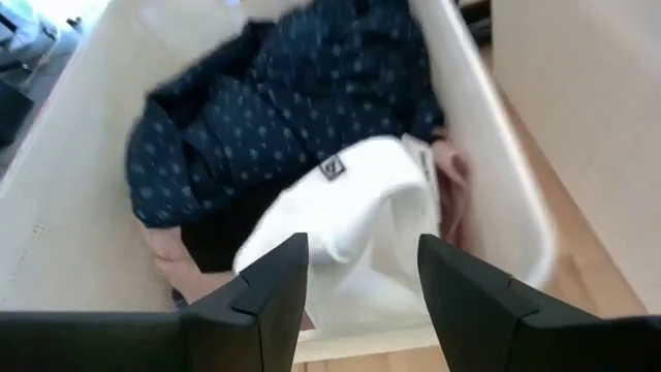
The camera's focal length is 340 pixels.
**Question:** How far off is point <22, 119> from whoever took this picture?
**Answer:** approximately 252.5 centimeters

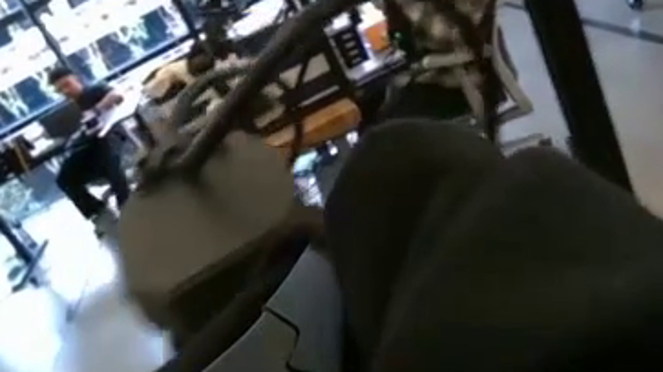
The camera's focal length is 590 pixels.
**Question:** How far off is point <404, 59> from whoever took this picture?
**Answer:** approximately 216.2 centimeters

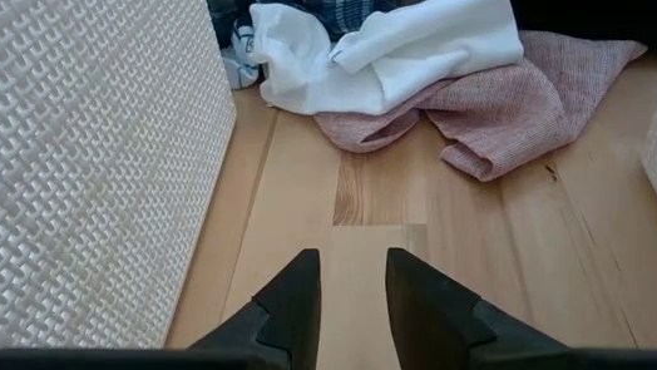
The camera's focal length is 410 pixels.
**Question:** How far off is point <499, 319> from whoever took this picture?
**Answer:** approximately 6.7 centimeters

